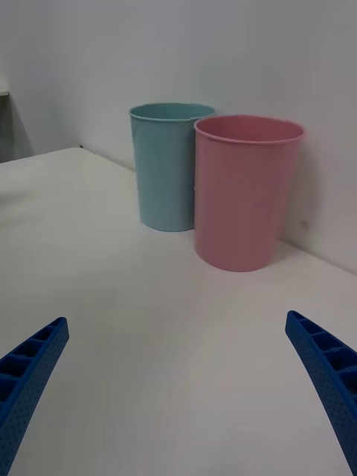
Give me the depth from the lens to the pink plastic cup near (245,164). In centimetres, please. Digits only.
39
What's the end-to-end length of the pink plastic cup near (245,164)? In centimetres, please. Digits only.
26
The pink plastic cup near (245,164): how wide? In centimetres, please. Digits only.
14
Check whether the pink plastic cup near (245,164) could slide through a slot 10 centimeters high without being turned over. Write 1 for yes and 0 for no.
0
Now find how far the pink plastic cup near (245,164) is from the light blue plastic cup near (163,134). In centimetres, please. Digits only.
17
